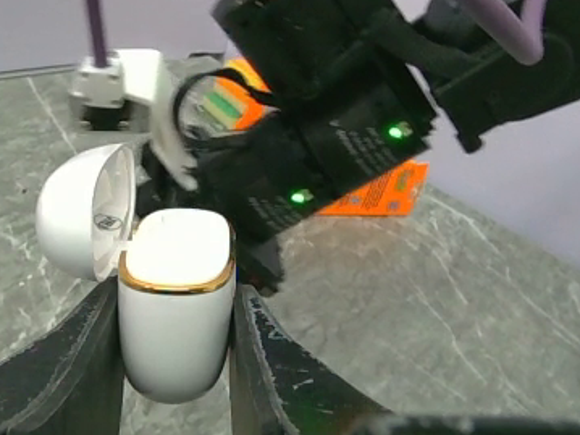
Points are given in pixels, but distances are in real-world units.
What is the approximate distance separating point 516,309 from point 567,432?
2.107 feet

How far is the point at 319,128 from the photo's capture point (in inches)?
12.27

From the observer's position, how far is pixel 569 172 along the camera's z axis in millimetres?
763

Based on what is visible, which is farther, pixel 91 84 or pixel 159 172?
pixel 159 172

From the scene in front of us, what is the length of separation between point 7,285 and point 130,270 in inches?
15.64

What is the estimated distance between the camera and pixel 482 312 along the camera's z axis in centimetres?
61.8

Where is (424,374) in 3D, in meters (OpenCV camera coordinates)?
(0.106, 0.125, 0.522)

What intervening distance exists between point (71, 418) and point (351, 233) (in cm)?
60.0

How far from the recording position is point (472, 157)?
0.831 meters

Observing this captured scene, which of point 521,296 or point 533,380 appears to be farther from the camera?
point 521,296

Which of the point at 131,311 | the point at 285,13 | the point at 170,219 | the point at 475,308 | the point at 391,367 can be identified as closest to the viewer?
the point at 131,311

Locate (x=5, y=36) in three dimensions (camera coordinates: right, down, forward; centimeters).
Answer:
(-35.9, -22.9, 76.0)

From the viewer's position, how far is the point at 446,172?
2.814 ft

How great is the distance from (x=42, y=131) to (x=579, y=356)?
0.577m

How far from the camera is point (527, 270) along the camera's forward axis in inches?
28.04

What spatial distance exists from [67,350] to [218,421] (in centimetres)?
34.5

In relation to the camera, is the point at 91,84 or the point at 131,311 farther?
the point at 91,84

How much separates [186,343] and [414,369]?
43.6 cm

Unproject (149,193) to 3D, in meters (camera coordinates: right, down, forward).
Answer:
(-0.073, -0.013, 0.321)

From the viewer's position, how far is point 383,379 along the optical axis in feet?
1.648

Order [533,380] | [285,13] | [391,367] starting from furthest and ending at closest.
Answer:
[533,380], [391,367], [285,13]

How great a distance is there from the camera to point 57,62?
32.92 inches

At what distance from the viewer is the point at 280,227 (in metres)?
0.342
